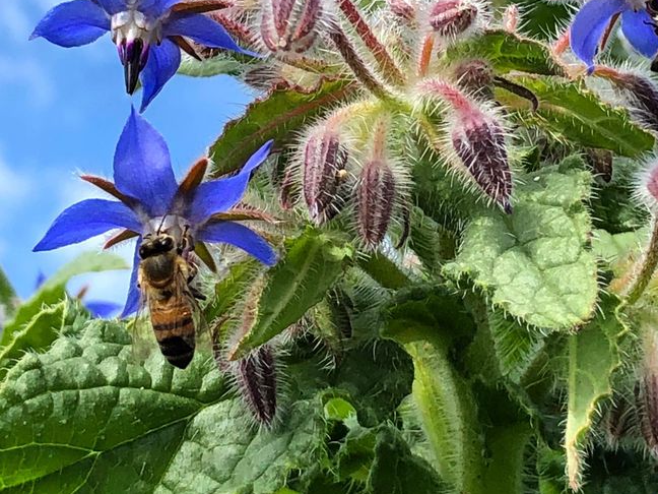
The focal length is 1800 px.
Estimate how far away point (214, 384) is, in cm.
18.0
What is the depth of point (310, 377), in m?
0.178
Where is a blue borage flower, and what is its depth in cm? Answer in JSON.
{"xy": [161, 203], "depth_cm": 16.9}
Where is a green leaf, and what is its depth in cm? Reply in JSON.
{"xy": [589, 381], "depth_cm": 16.0}
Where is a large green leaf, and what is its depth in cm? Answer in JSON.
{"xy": [535, 252], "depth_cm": 15.9}
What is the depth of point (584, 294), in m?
0.153
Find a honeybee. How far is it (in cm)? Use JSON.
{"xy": [170, 291], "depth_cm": 17.1}
